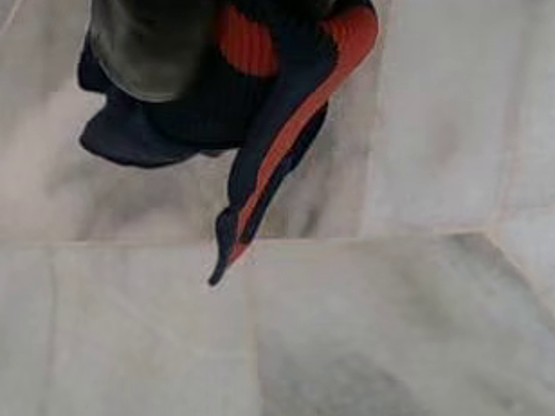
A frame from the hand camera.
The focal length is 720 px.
What's the depth of the point at (532, 8) in this frame in mm?
=> ~591 millimeters.
Camera-to-point at (435, 371) range in mm?
=> ~649 millimeters.
For this image, is the point at (8, 233) less than 1000 millimeters away from the camera?
=> Yes.
How far back from the lens is the point at (438, 112) in mm?
=> ~603 millimeters.
Distance between the point at (438, 112) and the point at (435, 371) please
Report lengths in mm.
=> ~223 millimeters.
Checking: how far is the point at (175, 245) from the point at (469, 208) in mm?
=> ~248 millimeters.
distance from the point at (8, 233) to the point at (532, 8) in mm?
=> ~474 millimeters.
Give me the depth of the point at (469, 208). Report lengths in mm.
=> ~622 millimeters.
